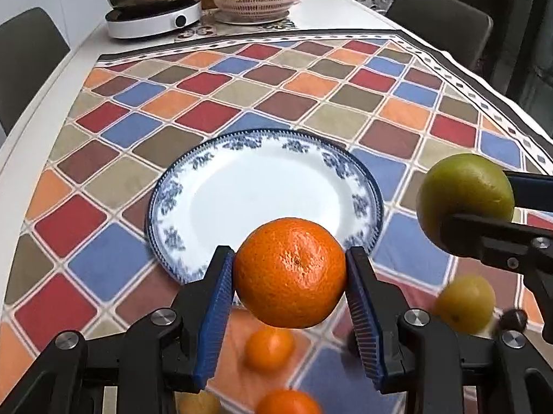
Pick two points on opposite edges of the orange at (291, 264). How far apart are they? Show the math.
True span ≈ 3.7 cm
Edge pixels: (287, 329), (294, 217)
Span in the image = √((294 - 287)² + (329 - 217)²) = 112 px
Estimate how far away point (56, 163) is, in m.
0.357
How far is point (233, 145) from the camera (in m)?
0.371
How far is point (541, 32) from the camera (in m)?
1.065
